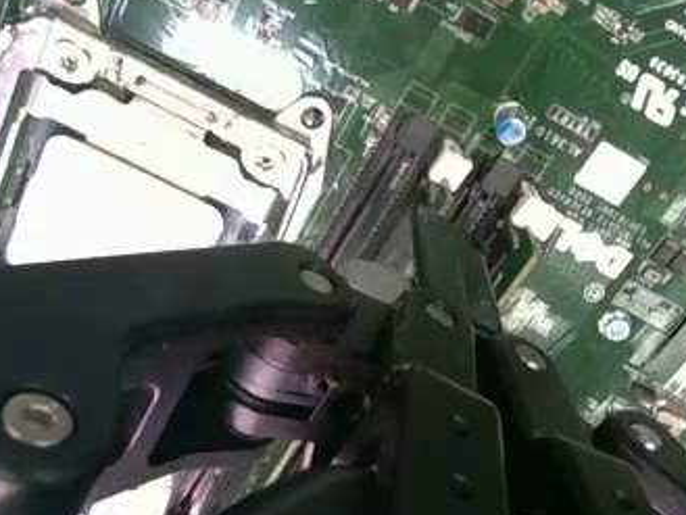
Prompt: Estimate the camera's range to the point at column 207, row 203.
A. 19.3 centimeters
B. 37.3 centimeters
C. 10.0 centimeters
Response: A

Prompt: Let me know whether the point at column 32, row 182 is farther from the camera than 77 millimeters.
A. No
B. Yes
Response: B

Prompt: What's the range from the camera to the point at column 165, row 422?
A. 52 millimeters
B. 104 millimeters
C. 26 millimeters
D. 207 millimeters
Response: B

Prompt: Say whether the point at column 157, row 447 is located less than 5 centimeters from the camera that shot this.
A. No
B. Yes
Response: A

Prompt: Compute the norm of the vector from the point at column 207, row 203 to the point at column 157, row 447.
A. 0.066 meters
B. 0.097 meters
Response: B

